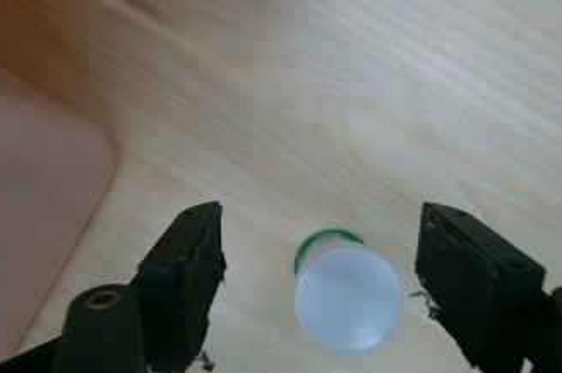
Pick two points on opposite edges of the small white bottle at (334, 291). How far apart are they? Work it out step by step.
Real size ≈ 4.0 cm
Endpoints: (295, 291), (403, 291)
Apparent size = 403 - 295 = 108 px
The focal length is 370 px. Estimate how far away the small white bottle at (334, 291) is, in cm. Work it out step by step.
Depth = focal length · real size / apparent size = 370 · 4.0 / 108 = 13.7 cm
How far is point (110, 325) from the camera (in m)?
0.061
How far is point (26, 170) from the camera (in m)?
0.188
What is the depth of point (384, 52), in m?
0.183
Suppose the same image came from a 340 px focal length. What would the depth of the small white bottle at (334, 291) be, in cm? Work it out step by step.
Depth = focal length · real size / apparent size = 340 · 4.0 / 108 = 12.6 cm
